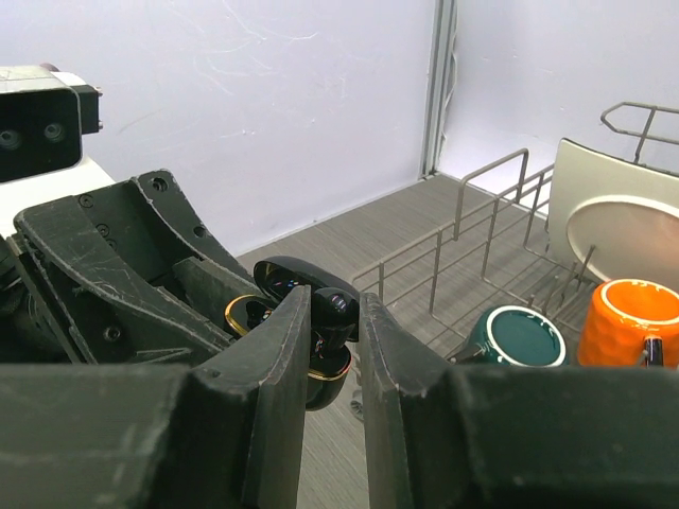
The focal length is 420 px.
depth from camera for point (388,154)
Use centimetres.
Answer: I'd say 87.9 centimetres.
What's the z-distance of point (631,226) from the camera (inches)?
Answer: The camera is 16.3 inches from point (631,226).
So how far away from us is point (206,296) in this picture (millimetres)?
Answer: Estimated at 194 millimetres.
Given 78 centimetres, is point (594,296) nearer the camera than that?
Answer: yes
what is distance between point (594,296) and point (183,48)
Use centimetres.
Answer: About 58.2 centimetres, straight-line.
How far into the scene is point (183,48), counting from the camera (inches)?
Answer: Depth: 21.8 inches.
